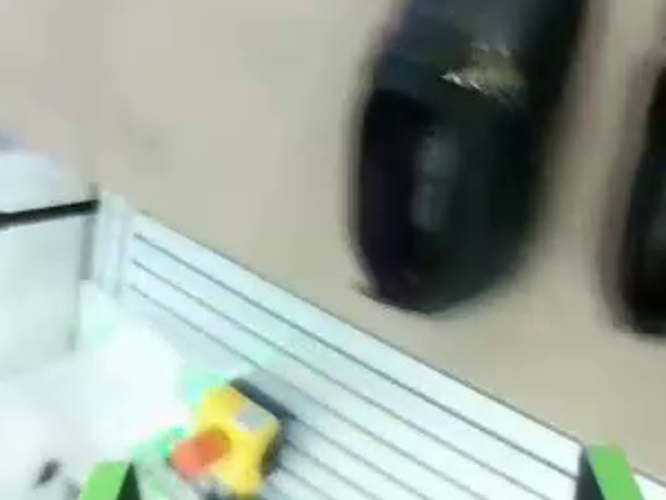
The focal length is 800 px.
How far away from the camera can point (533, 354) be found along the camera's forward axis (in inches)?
17.23

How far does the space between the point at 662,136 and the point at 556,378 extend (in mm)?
183

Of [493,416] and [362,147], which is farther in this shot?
[493,416]

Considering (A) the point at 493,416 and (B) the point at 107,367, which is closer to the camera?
(A) the point at 493,416

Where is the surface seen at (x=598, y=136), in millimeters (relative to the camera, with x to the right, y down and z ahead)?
(134, -57, 391)

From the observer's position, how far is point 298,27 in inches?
19.30

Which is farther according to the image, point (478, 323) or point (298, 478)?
point (298, 478)

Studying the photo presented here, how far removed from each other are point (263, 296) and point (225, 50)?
0.281 meters

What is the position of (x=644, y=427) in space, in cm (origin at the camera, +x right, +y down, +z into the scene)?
(16.7, 9.6, 40.5)

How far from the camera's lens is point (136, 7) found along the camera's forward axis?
0.578 meters

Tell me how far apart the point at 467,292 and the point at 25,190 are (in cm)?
175.9

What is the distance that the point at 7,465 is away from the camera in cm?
67.7

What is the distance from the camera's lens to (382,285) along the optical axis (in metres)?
0.383

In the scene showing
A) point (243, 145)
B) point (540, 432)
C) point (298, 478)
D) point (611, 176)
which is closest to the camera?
point (611, 176)

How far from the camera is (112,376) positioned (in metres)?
0.781

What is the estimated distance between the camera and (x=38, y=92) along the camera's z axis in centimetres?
67.5

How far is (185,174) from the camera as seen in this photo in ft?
1.901

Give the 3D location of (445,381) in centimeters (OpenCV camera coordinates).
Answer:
(9.0, 10.6, 64.2)

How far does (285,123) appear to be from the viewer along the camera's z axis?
512 mm

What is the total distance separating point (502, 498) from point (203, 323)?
34.7 centimetres

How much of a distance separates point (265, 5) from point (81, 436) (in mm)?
455

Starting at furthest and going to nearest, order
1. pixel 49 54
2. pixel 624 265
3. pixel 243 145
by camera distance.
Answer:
pixel 49 54, pixel 243 145, pixel 624 265

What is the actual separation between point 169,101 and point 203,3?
0.259 ft
